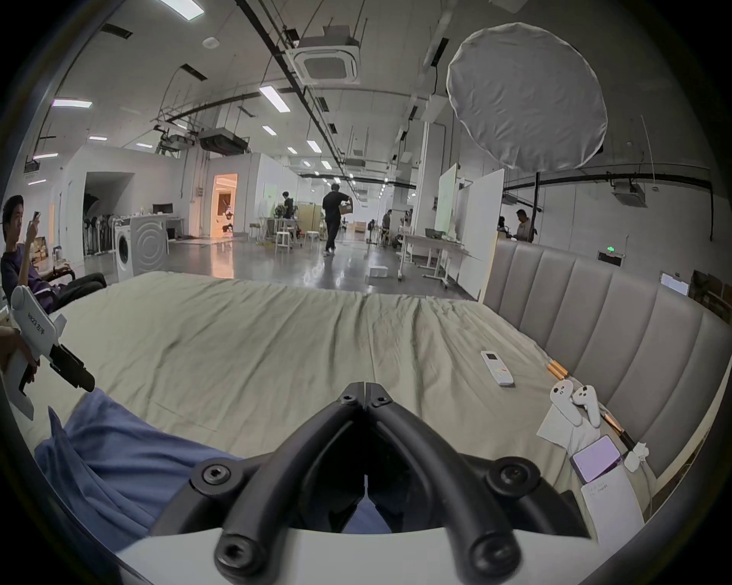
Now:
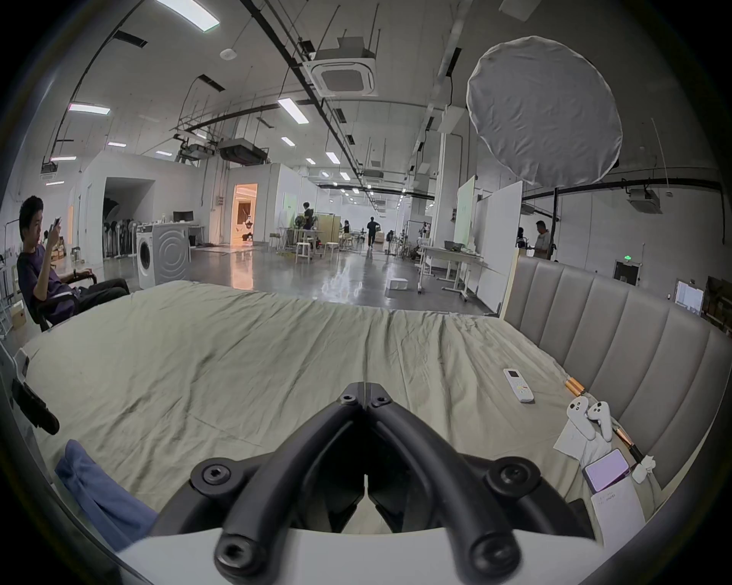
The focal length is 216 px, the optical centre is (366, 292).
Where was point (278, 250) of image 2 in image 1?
[258, 241]
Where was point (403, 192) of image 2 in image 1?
[385, 181]
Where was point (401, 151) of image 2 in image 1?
[384, 140]
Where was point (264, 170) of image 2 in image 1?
[244, 159]
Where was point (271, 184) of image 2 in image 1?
[251, 173]
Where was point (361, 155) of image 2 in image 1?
[344, 144]
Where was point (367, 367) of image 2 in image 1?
[335, 350]
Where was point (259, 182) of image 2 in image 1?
[239, 172]
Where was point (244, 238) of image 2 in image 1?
[224, 229]
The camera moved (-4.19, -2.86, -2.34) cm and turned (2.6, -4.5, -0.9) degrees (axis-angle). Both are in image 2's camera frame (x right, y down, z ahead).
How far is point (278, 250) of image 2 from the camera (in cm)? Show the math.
Match in image 1: (258, 241)
Lens distortion: too large to triangulate
Depth ~ 591.8 cm
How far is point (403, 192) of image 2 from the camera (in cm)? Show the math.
Match in image 1: (385, 181)
Lens distortion: too large to triangulate
Depth ~ 695.2 cm
